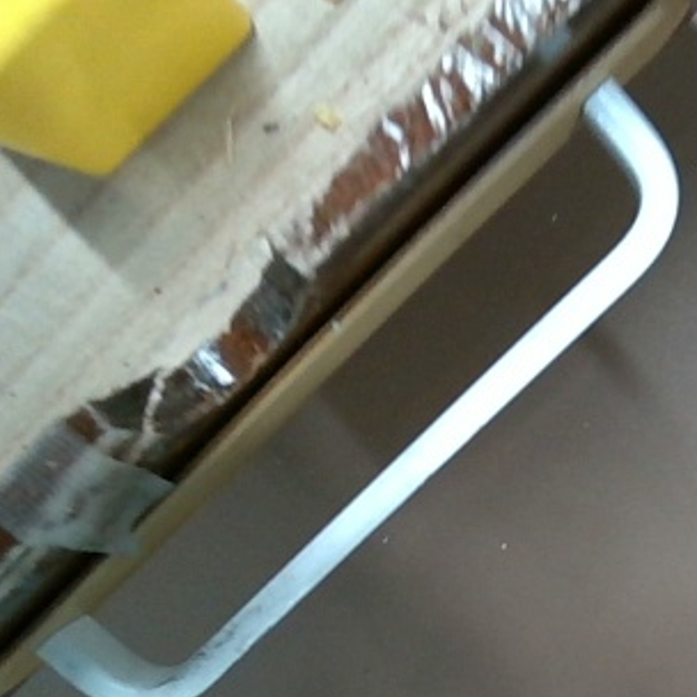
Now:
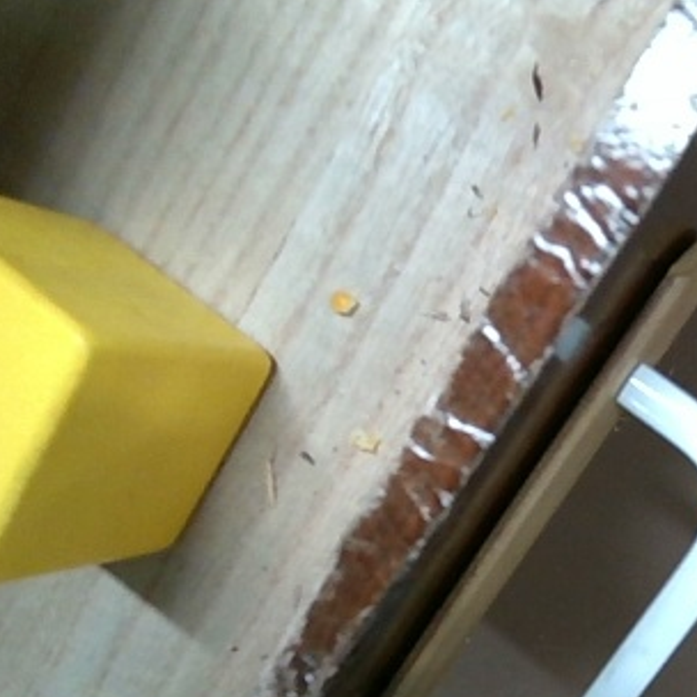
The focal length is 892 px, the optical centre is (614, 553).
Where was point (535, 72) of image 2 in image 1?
out of view
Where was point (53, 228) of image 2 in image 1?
out of view
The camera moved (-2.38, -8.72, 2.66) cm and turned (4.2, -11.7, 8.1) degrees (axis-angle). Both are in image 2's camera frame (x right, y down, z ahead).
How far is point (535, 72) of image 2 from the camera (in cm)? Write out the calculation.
Same point in image 1: out of view, so can't triangulate
Depth ≈ 14.7 cm
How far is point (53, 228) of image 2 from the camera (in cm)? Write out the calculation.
Same point in image 1: out of view, so can't triangulate
Depth ≈ 14.9 cm
